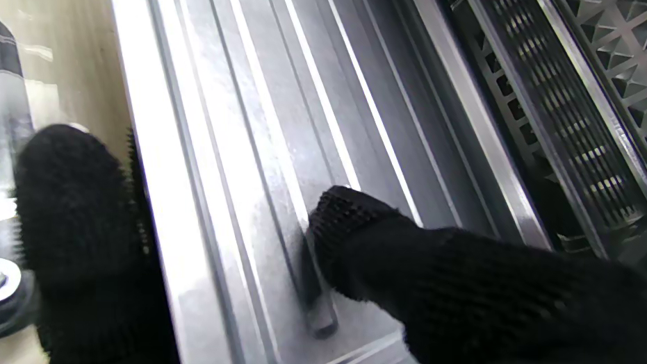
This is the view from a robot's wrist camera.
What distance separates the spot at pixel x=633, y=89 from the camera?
It's 21.9 cm away.
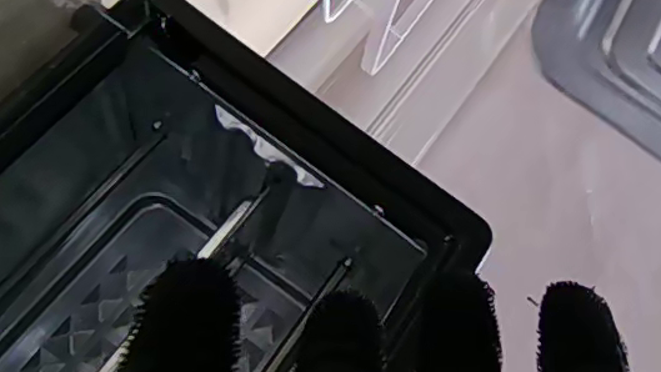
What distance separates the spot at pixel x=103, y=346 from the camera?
It's 40.9 cm away.
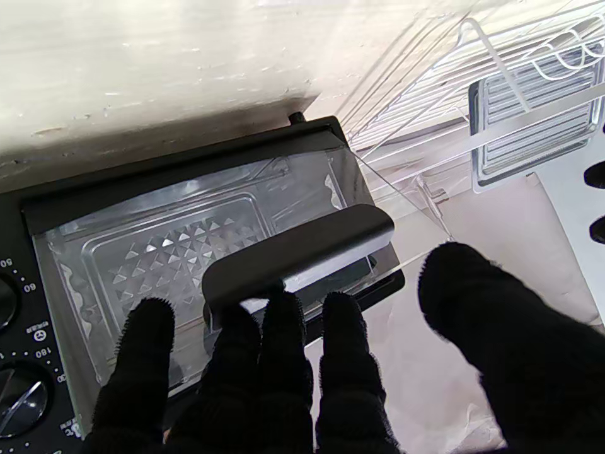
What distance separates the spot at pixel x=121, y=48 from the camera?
It's 15.8 cm away.
